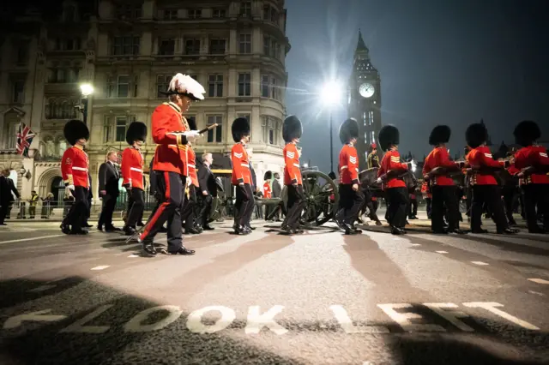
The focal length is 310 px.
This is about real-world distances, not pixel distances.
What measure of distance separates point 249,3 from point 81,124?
27.0m

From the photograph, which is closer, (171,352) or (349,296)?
(171,352)

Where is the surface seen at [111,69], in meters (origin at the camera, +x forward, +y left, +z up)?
(29.62, 15.62, 10.79)

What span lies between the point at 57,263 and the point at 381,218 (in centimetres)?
1363

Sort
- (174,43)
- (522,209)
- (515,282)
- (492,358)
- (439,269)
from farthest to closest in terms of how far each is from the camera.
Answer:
(174,43) > (522,209) > (439,269) > (515,282) > (492,358)

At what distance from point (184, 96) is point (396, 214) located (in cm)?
509

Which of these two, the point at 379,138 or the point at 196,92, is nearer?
the point at 196,92

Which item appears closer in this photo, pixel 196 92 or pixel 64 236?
pixel 196 92

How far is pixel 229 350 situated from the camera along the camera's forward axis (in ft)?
4.42

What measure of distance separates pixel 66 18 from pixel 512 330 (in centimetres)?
4142

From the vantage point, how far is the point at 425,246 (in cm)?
486

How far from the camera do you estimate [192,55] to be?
29156mm

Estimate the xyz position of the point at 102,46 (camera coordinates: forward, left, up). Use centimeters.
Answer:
(2980, 1654, 1308)

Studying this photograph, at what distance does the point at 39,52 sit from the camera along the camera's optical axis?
30.6 metres

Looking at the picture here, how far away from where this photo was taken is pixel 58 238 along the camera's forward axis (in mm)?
6434

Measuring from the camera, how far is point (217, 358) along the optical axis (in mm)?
1279

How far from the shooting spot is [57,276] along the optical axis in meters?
2.89

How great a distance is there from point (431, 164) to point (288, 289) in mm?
6036

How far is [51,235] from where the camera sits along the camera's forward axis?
7.25 metres

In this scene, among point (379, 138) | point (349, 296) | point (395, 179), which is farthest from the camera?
point (379, 138)

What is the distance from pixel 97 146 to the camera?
93.1 ft

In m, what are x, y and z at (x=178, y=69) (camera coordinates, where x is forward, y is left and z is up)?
(29.17, 9.01, 10.62)

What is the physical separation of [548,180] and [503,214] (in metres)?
1.30
